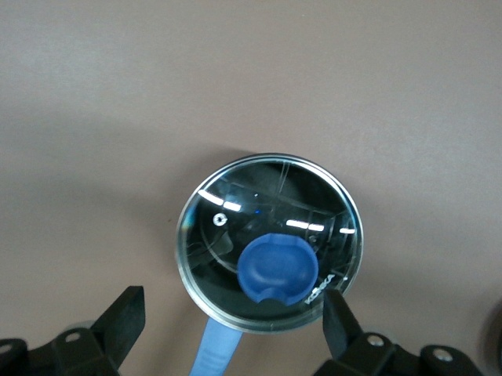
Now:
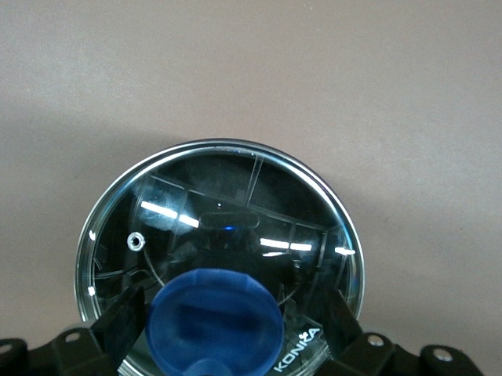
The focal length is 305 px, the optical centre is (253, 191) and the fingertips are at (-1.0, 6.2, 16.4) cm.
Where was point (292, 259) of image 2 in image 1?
[310, 236]
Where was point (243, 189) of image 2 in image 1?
[274, 185]
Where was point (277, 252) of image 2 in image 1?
[300, 231]
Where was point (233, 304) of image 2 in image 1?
[288, 254]
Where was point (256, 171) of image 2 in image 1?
[285, 172]
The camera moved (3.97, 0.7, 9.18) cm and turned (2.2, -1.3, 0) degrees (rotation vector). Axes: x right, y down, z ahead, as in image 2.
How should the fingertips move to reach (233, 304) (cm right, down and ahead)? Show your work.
Same point in image 1: (288, 254)
Lens distortion: small
Corrected for the turn = (288, 254) rotated by (-2.2, 1.3, 0) degrees = (295, 267)
Disparity in x = 295 - 233 = 62 px
Pixels from centre = 295 - 253 = 42 px
Depth = (focal length · move right - pixels from centre · move ahead) / disparity = (305 · 3.97 - 42 · 9.18) / 62 = (1210.85 - 385.56) / 62 = 825.29 / 62 = 13.3 cm
Right of the camera = (x - centre x) · depth / focal length = (233 - 253) · 13.3 / 305 = -0.9 cm
Down from the camera = (y - centre y) · depth / focal length = (304 - 191) · 13.3 / 305 = 4.9 cm
From the fingertips = (right, down, depth) - fingertips = (-0.9, 4.9, 13.3) - (-1.0, 6.2, 16.4) = (0.1, -1.3, -3.1) cm
If I closed now, would that point be between the fingertips? maybe
